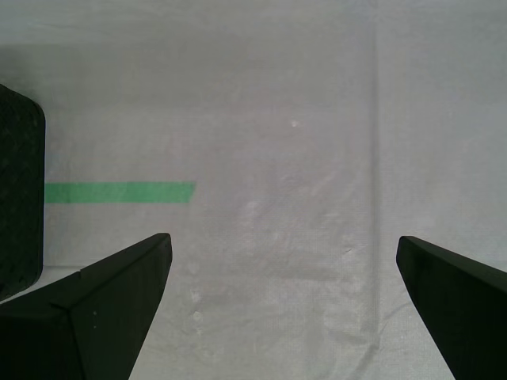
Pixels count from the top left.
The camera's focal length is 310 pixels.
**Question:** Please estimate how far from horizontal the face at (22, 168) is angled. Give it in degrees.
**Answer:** 87

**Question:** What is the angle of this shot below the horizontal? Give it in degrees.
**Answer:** 87

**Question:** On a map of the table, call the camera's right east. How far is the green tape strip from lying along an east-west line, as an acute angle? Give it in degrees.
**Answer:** 0

